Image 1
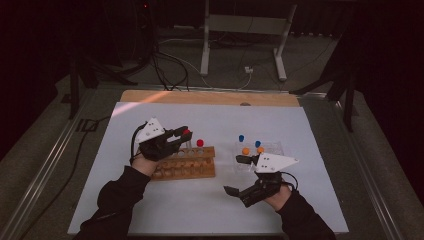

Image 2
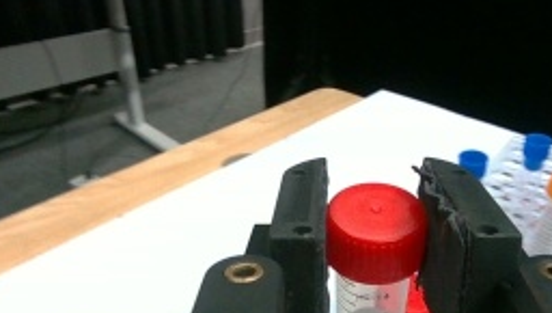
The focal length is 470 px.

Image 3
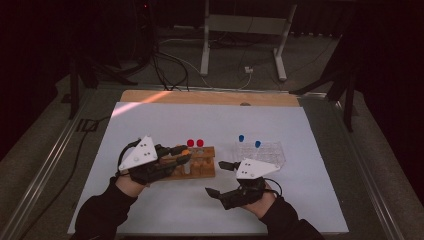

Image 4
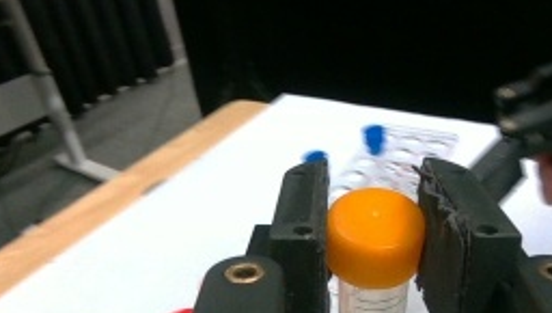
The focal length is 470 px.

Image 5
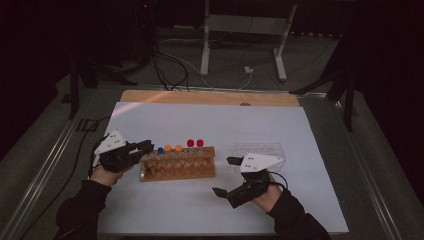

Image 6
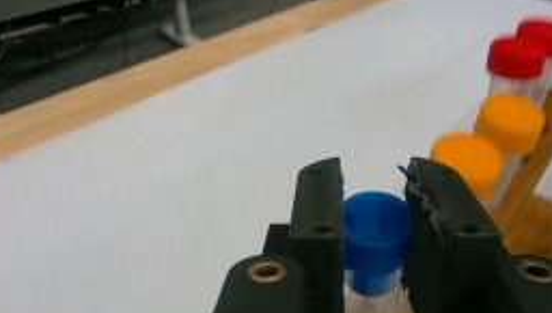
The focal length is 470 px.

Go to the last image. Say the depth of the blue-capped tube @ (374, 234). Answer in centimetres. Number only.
9

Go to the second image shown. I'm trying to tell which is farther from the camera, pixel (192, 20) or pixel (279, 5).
pixel (192, 20)

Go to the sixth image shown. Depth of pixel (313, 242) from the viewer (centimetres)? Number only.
7

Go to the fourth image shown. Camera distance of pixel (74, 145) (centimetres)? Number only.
187

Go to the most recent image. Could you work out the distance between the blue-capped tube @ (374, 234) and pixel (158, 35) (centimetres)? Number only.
207

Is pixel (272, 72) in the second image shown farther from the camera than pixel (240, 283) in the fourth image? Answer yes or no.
Yes

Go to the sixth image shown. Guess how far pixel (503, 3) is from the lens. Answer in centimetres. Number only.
56

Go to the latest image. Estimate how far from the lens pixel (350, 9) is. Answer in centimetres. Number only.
61

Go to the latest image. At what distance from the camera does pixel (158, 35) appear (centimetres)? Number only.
204

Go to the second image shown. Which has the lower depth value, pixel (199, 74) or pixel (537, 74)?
pixel (537, 74)

